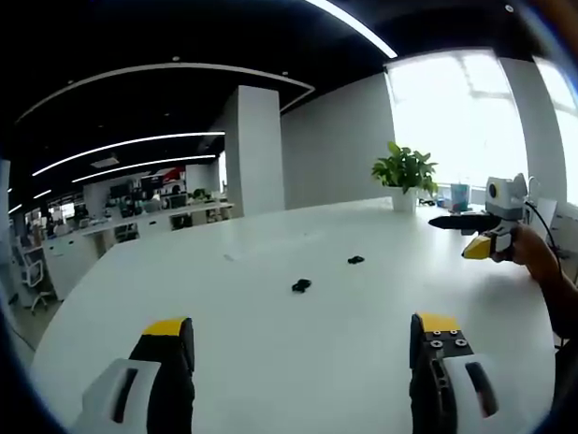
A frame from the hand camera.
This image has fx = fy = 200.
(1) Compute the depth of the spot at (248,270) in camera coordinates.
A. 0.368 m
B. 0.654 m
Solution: A.
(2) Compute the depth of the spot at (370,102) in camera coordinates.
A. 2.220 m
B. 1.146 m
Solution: A.
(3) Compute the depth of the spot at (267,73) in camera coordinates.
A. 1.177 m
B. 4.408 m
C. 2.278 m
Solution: C.
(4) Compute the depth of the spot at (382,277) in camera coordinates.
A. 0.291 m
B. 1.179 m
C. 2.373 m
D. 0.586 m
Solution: A.
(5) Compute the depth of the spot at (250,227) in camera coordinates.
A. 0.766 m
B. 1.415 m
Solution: A.
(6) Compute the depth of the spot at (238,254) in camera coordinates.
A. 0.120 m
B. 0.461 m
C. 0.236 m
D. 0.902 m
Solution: B.
